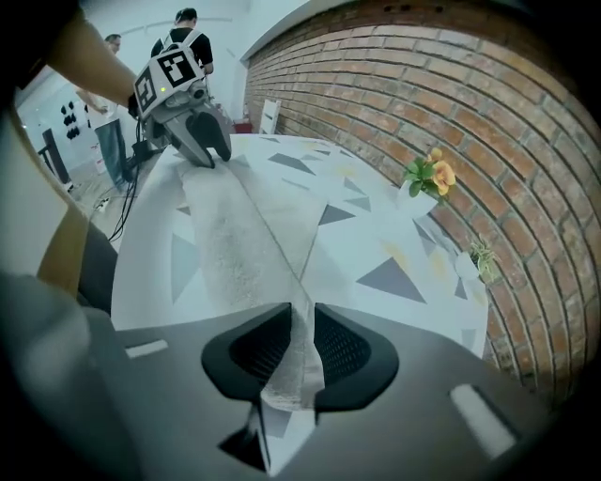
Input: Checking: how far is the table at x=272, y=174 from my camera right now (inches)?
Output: It's 9.8 in away.
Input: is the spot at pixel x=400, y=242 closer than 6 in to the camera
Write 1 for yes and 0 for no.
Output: 0
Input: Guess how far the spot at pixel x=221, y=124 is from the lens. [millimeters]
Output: Maybe 189 mm.
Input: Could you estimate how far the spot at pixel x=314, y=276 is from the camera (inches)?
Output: I'd say 5.4 in.
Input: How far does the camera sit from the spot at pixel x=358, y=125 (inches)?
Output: 16.4 in or so.
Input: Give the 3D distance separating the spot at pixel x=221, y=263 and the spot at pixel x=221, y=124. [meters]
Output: My estimate is 0.240 m.
